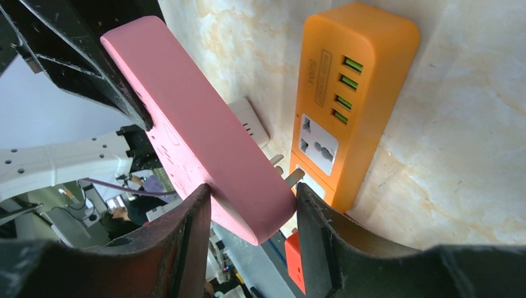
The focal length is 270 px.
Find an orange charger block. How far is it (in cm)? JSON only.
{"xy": [360, 40], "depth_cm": 11.6}
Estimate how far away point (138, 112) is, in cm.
14.8
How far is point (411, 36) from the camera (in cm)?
12.1
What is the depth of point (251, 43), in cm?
25.2
